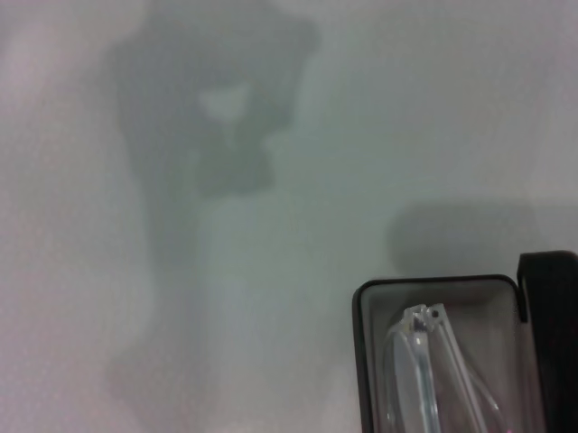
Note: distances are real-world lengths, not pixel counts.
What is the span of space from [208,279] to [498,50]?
0.597 ft

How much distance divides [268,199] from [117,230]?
0.218 feet

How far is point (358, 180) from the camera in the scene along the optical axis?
9.89 inches

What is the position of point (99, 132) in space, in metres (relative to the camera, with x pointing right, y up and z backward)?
(-0.087, 0.039, -0.246)

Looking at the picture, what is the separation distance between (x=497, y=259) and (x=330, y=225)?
0.077m

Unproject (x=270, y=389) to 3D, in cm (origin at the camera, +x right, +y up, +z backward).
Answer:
(-1.0, -7.0, -22.5)

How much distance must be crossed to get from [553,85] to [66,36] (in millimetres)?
235

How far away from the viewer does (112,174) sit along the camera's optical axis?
9.53 inches

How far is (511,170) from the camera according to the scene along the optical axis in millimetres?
259

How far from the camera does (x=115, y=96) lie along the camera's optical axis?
25.0 cm

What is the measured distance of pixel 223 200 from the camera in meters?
0.243

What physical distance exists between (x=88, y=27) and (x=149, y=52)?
0.030m

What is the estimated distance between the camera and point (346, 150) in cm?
25.4

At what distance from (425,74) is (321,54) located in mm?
51

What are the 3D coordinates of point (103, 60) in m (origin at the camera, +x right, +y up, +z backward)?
(-0.088, 0.073, -0.254)

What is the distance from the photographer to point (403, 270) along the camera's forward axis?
24.1cm

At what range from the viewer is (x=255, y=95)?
0.845 ft

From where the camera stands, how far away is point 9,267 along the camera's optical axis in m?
0.229
